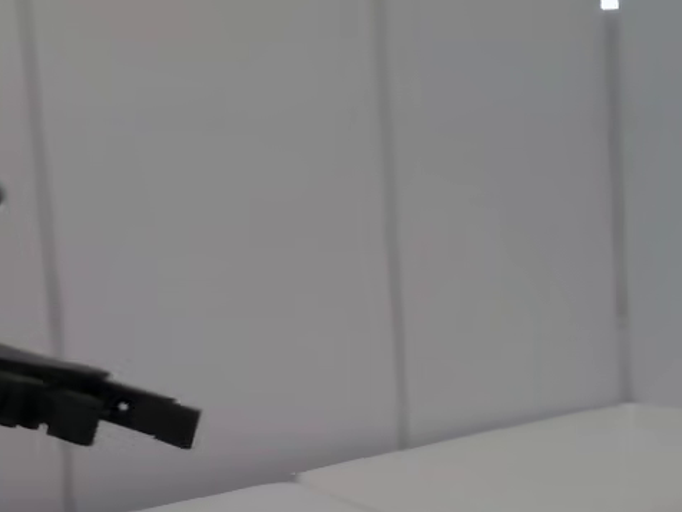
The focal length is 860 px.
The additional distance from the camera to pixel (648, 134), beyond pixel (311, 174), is 222 millimeters.
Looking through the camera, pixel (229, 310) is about 921 millimeters away.
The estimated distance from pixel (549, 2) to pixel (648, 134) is 222 millimeters.
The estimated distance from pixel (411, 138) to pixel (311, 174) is 146 millimeters.
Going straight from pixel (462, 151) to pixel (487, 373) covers 284 millimeters.
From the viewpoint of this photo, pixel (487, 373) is 1112 millimeters away.
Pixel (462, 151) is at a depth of 1084 millimeters.
